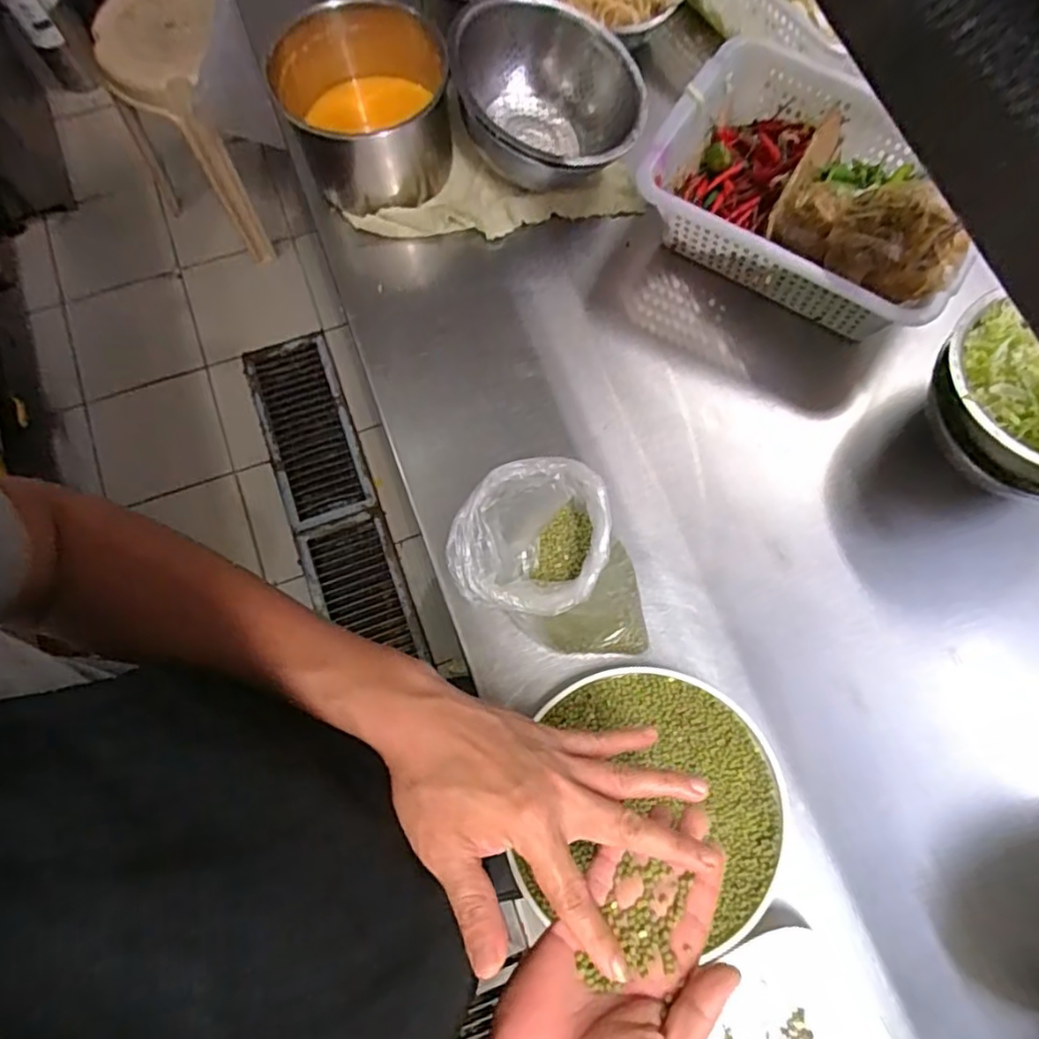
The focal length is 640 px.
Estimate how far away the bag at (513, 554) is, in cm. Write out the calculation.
Edges: (446, 564), (633, 564)
Real span ≈ 15.6 cm
Span in pixels = 633 - 446 = 187 px
Distance = focal length * real span / span in pixels = 640 * 15.6 / 187 = 53.4 cm
